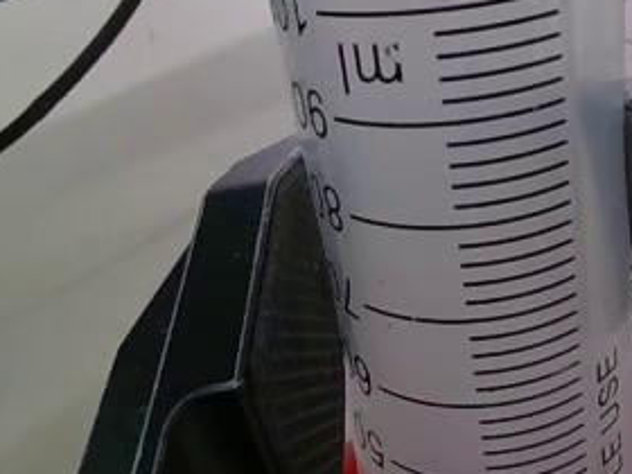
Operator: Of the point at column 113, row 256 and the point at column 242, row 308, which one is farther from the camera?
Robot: The point at column 113, row 256
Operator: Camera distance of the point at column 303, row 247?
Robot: 3.3 inches
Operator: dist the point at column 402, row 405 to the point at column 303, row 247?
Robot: 0.8 inches
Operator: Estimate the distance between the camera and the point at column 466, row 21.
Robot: 2.8 inches
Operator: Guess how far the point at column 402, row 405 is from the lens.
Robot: 3.6 inches
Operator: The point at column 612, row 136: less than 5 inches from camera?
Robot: Yes
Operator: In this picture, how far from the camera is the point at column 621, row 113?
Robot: 3.3 inches
